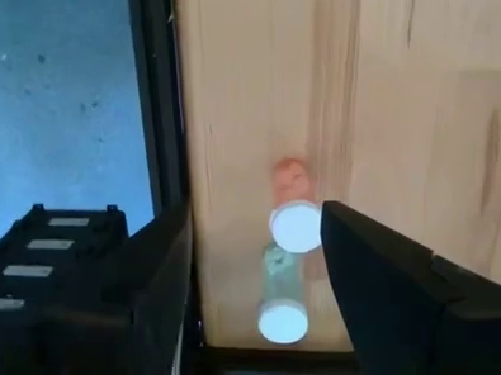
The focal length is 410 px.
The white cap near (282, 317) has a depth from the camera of 21.5cm.
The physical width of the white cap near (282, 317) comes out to 2.6cm.
